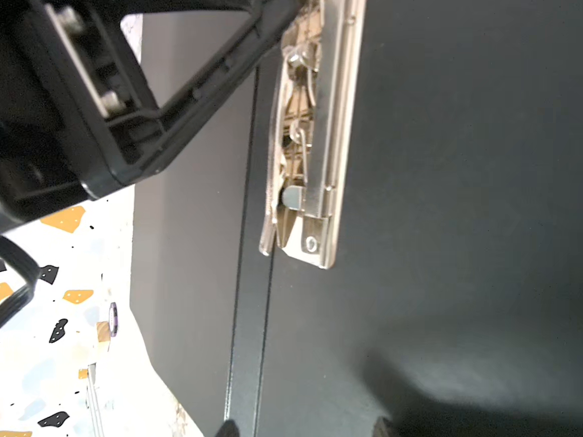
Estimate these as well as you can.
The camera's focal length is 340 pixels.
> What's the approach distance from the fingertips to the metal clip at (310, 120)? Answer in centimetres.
The gripper's remaining advance to be level with the metal clip at (310, 120) is 6.1 cm.
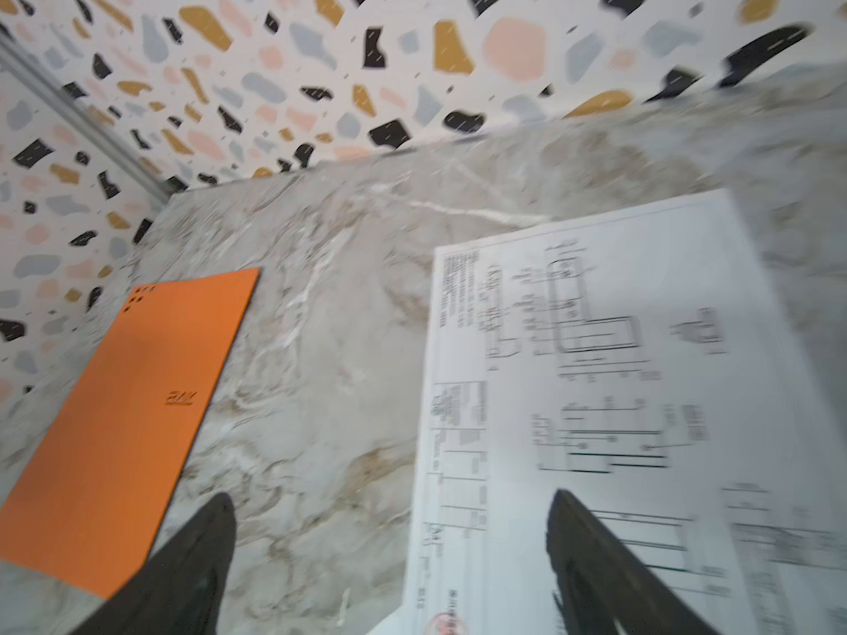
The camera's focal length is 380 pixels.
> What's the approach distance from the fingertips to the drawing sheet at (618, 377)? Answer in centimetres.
The gripper's remaining advance to be level with the drawing sheet at (618, 377) is 11.5 cm.
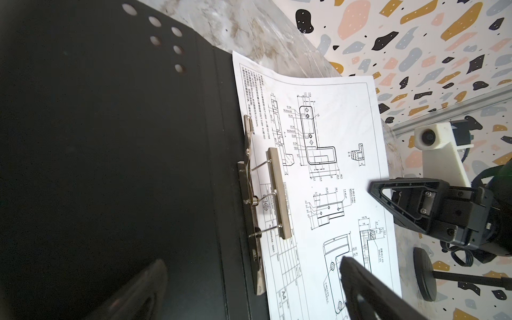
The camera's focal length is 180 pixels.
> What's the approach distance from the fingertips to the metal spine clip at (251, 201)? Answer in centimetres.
The gripper's remaining advance to be level with the metal spine clip at (251, 201) is 5.7 cm.
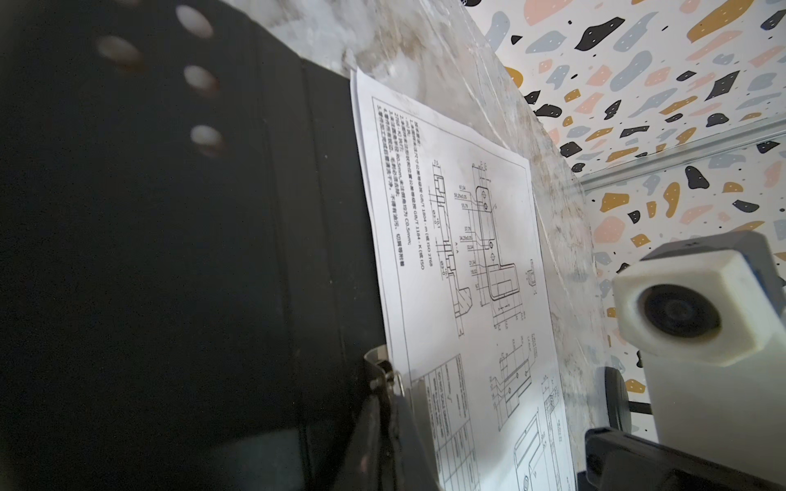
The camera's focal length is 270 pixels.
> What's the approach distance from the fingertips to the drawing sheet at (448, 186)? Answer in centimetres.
The gripper's remaining advance to be level with the drawing sheet at (448, 186) is 9.6 cm.
